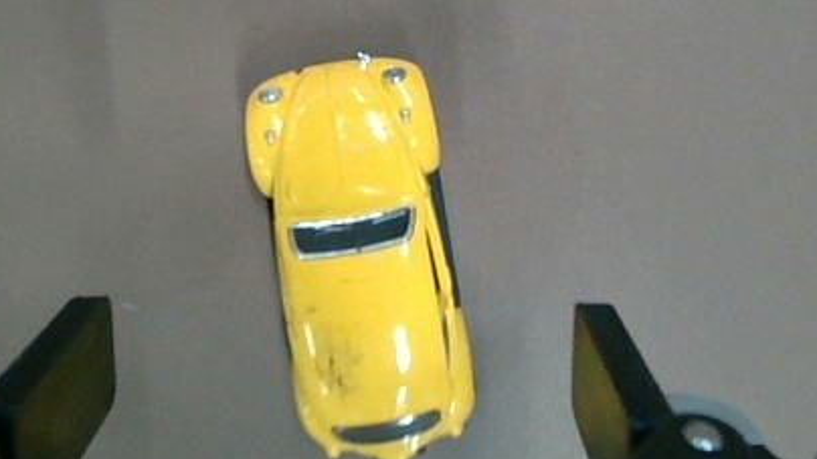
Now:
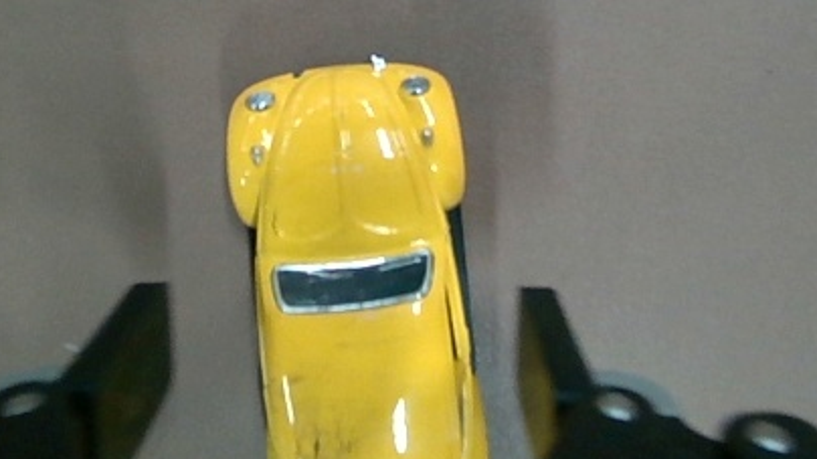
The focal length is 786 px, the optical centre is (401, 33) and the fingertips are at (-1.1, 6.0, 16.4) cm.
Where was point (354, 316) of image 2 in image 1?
[354, 258]
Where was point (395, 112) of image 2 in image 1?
[379, 97]
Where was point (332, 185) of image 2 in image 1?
[332, 158]
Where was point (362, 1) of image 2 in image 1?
[344, 2]
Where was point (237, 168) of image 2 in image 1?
[255, 150]
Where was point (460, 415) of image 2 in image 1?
[445, 336]
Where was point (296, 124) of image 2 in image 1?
[300, 111]
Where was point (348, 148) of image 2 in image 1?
[343, 129]
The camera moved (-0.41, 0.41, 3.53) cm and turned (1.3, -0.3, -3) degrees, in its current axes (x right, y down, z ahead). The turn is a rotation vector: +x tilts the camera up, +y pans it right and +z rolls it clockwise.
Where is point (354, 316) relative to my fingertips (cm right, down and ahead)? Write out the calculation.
Match in image 1: (354, 258)
Lens distortion: small
With the camera's turn undone = (354, 258) rotated by (-1.3, 0.3, 3) degrees = (346, 275)
Disparity in y = 275 - 316 = -41 px
Pixels from centre = 275 - 33 = 242 px
Depth = (focal length * move down - pixels from centre * move ahead) / disparity = (786 * 0.41 - 242 * 3.53) / (-41) = (322.26 - 854.26) / (-41) = -532 / (-41) = 13.0 cm
Right of the camera = (x - centre x) * depth / focal length = (354 - 401) * 13.0 / 786 = -0.8 cm
Down from the camera = (y - centre y) * depth / focal length = (316 - 33) * 13.0 / 786 = 4.7 cm
Offset = (right, down, depth) - fingertips = (-0.8, 4.7, 13.0) - (-1.1, 6.0, 16.4) = (0.3, -1.3, -3.4) cm
Is that point where the fingertips would close? maybe
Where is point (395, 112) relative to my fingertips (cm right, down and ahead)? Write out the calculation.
Match in image 1: (379, 97)
Lens distortion: small
With the camera's turn undone = (379, 97) rotated by (-1.3, 0.3, 3) degrees = (379, 114)
Disparity in x = 379 - 395 = -16 px
Pixels from centre = 379 - 401 = -22 px
Depth = (focal length * move right - pixels from centre * move ahead) / disparity = (786 * (-0.41) - (-22) * 3.53) / (-16) = (-322.26 - (-77.66)) / (-16) = -244.6 / (-16) = 15.3 cm
Right of the camera = (x - centre x) * depth / focal length = (395 - 401) * 15.3 / 786 = -0.1 cm
Down from the camera = (y - centre y) * depth / focal length = (112 - 33) * 15.3 / 786 = 1.5 cm
Offset = (right, down, depth) - fingertips = (-0.1, 1.5, 15.3) - (-1.1, 6.0, 16.4) = (1.0, -4.5, -1.1) cm
Is that point where the fingertips would close? no
